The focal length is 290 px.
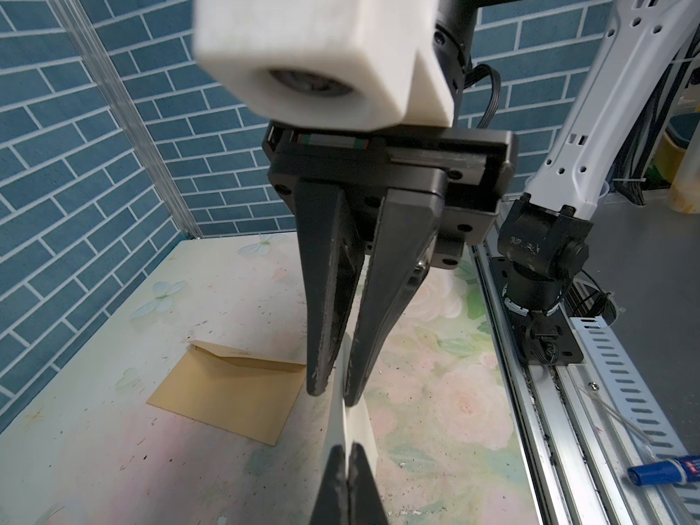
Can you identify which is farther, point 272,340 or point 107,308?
point 107,308

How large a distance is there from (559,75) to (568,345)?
17.38 inches

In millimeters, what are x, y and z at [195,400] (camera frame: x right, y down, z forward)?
(-221, 185, 403)

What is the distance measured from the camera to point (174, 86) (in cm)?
63.6

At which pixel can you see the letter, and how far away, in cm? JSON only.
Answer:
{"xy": [348, 420], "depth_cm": 10.4}

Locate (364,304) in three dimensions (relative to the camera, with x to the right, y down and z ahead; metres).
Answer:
(0.005, 0.016, 0.111)

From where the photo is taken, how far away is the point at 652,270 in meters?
0.454

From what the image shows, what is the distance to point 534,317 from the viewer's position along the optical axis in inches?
15.84

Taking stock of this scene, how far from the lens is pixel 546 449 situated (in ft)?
0.990

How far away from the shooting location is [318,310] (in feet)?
0.381

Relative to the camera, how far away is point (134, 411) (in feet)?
1.332

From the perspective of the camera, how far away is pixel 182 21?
0.571 metres

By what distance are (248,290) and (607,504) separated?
0.565 m

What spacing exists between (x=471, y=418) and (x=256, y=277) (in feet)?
1.490

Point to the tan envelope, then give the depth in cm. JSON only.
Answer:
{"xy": [227, 395], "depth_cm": 40.1}

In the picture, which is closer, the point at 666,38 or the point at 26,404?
the point at 666,38

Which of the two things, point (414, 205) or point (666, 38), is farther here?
point (666, 38)

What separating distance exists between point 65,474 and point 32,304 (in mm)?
286

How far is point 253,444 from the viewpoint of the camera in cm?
34.3
